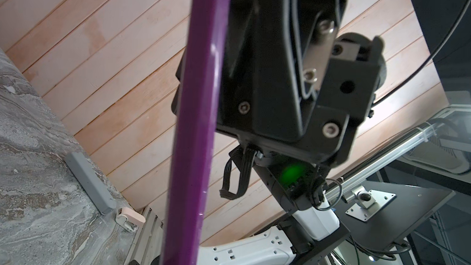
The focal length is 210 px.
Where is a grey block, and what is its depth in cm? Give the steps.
Pixel: (76, 161)
Endpoints: (70, 153), (111, 211)
Size in the image = √((111 − 70)² + (211 − 153)²) = 71 px
True size ≈ 14.1 cm
Depth = focal length × true size / size in the image = 210 × 14.1 / 71 = 41.7 cm
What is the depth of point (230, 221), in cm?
73.8
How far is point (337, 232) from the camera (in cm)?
39.2
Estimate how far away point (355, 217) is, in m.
0.693
